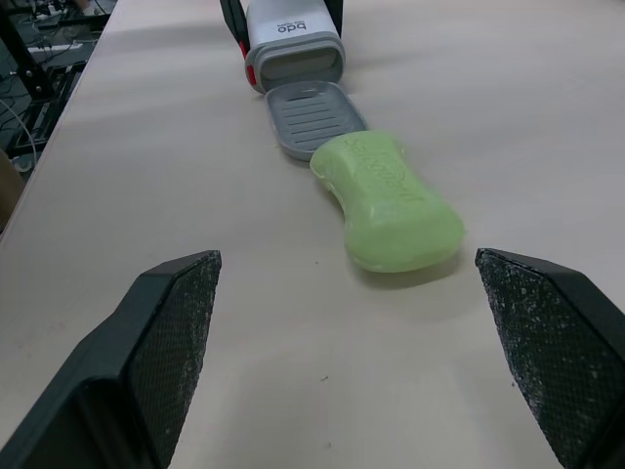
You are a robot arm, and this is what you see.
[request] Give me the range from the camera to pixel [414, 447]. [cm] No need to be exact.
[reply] Around 11 centimetres.
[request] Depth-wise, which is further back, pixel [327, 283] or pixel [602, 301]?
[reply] Pixel [327, 283] is the farther one.
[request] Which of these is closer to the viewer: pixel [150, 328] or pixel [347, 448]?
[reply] Pixel [150, 328] is closest.
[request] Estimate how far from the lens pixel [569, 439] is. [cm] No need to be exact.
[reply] It's 7 centimetres away.
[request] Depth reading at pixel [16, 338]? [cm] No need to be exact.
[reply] Roughly 16 centimetres.
